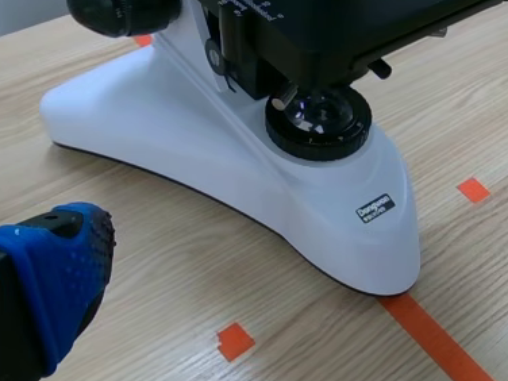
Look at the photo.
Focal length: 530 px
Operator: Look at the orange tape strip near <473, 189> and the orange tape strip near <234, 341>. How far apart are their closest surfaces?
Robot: 0.197 metres
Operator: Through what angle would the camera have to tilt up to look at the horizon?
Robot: 48 degrees
